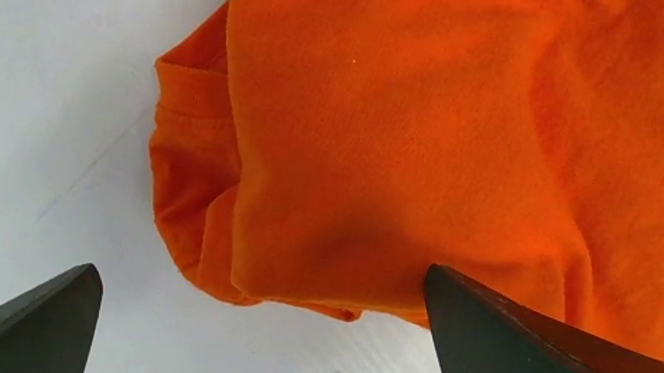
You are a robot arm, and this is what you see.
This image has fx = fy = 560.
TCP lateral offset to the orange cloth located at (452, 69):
5 cm right
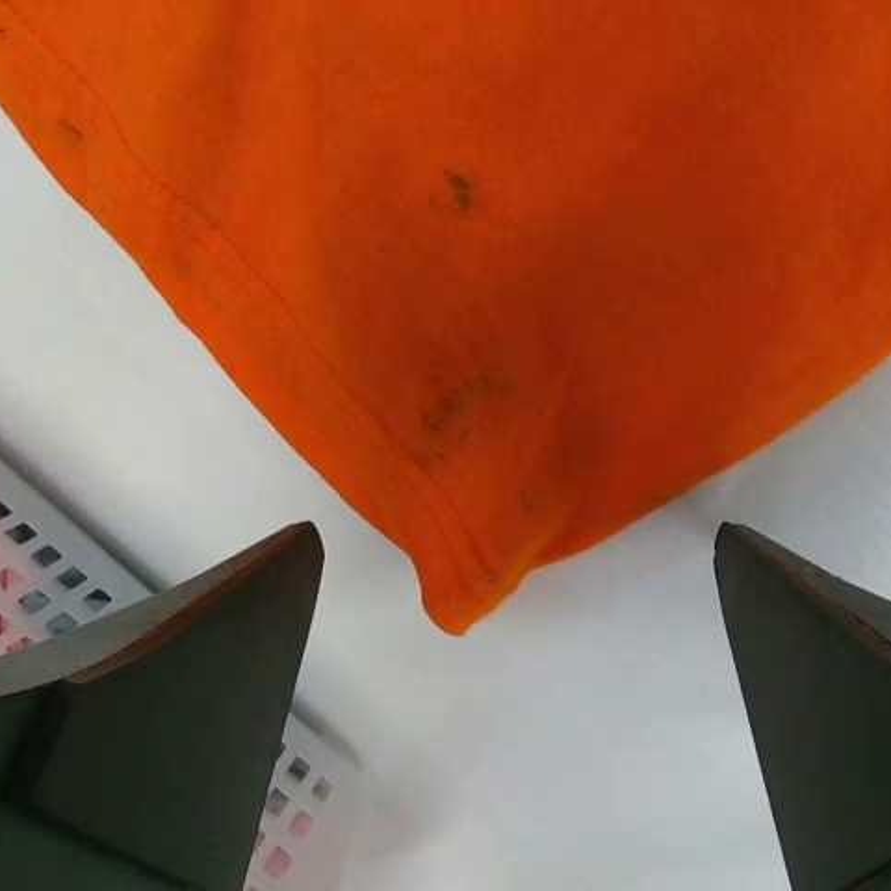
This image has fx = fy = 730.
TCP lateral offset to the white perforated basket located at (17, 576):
15 cm left
